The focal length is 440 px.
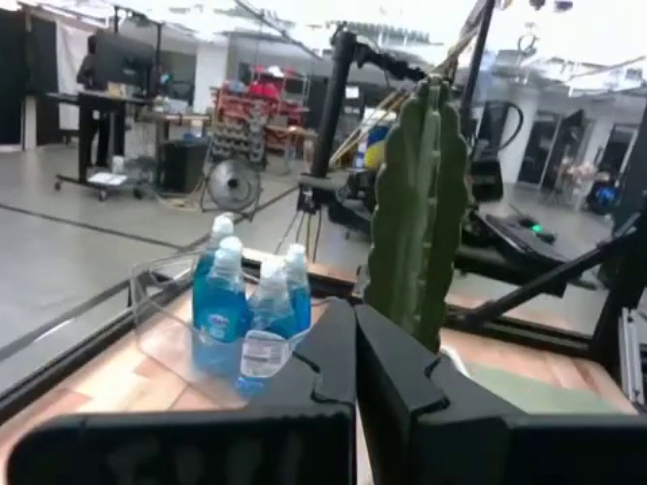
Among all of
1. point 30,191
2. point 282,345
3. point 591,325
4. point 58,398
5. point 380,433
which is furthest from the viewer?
point 30,191

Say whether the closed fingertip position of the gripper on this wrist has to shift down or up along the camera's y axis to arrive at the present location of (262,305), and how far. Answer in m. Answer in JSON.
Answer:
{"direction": "down", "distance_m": 0.049}

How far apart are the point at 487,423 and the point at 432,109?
0.876 ft

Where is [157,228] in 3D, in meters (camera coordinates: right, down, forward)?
(-1.069, -0.090, 2.784)

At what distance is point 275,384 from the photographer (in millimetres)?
65

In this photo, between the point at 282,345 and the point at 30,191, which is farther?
the point at 30,191

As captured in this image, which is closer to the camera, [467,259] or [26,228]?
[467,259]

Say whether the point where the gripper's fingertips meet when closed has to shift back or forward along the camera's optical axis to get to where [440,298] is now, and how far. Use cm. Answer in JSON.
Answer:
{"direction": "forward", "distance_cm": 21.9}

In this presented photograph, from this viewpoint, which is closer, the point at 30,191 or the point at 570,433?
the point at 570,433

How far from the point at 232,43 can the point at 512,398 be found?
13.284ft

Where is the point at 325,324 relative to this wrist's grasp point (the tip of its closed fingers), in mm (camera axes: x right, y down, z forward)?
(-8, -3, -18)

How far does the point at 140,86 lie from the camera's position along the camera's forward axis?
3667mm

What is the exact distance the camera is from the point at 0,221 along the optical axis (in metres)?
2.563

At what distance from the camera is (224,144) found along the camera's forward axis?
3680 millimetres

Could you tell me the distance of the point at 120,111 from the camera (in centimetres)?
352.3

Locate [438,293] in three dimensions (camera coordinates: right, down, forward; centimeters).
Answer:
(8.6, 3.8, 32.6)

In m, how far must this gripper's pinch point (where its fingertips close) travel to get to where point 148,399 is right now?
0.374

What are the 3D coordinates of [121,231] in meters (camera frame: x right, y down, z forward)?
(-1.244, -0.070, 2.669)

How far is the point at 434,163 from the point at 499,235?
23.27 inches

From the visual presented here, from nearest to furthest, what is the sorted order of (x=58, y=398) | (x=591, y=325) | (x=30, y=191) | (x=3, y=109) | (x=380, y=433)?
(x=380, y=433), (x=58, y=398), (x=591, y=325), (x=30, y=191), (x=3, y=109)

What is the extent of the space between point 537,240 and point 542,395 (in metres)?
0.409

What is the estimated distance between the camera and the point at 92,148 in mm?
3699

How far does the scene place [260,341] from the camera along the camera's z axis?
1.552 ft

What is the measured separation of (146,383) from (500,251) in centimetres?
62.3

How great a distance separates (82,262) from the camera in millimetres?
2278

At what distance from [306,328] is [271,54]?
12.459 feet

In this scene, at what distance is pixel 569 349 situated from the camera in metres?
0.602
